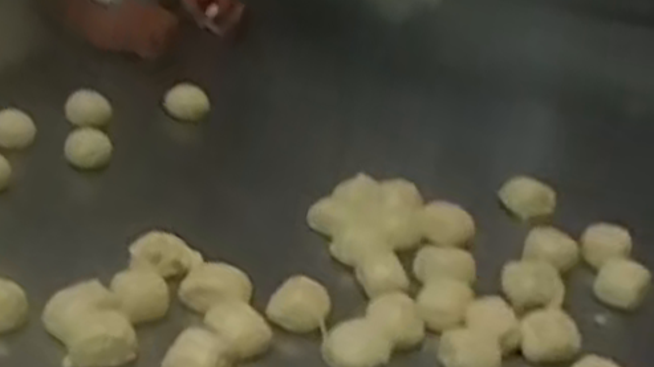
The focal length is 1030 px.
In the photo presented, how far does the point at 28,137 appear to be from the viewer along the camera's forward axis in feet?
4.21

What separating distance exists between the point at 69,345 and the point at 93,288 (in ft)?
0.21

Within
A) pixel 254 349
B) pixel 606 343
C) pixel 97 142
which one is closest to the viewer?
pixel 254 349

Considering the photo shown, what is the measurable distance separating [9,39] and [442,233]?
981 millimetres

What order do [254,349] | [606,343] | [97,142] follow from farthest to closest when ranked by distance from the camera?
[97,142] > [606,343] > [254,349]

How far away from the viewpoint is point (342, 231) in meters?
1.16

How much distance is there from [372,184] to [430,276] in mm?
191

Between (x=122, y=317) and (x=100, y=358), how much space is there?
49 millimetres

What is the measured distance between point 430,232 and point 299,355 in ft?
1.00

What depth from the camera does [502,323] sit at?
974 millimetres

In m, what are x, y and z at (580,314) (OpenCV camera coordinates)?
(0.256, 0.133, 1.051)

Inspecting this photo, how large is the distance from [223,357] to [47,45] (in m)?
1.09

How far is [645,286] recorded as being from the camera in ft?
3.55

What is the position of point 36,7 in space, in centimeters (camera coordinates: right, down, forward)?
(-50.0, -30.4, 176.7)

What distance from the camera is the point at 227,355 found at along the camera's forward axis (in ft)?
2.95

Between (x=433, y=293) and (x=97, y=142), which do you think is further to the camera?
(x=97, y=142)

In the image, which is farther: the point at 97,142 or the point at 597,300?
the point at 97,142

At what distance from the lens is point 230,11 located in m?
1.93

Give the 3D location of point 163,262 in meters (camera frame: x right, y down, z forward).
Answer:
(-0.165, 0.080, 1.036)

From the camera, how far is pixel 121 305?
0.92m

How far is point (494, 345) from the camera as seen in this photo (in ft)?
3.14

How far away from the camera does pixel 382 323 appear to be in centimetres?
92.9
